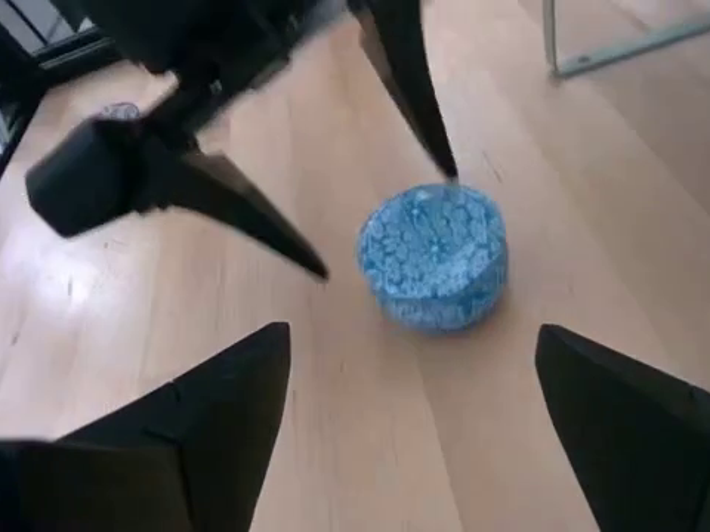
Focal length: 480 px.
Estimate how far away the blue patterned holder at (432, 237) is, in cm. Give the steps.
True size: about 6.0 cm
Opposite edges: (358, 258), (506, 258)
Size in the image = 506 - 358 = 148 px
Depth = focal length * true size / size in the image = 480 * 6.0 / 148 = 19.5 cm
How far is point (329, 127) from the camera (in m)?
0.328
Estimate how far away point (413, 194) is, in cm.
21.0
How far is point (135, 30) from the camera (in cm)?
14.1
